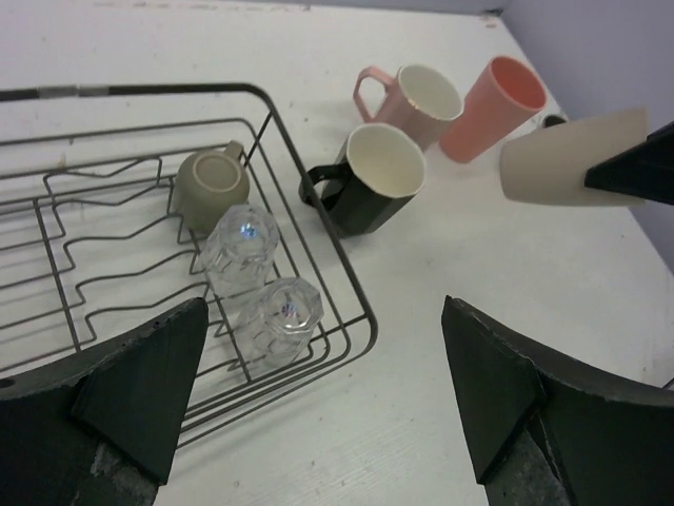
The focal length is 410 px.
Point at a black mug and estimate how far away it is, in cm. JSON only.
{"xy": [377, 174], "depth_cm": 39.7}
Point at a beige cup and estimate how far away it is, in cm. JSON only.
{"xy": [212, 179], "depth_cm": 33.9}
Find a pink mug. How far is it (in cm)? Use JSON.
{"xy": [403, 108], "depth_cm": 43.8}
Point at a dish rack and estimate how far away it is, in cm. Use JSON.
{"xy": [99, 255], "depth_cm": 35.7}
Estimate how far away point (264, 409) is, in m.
0.357
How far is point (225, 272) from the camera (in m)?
0.328
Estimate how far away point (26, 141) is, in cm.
37.2
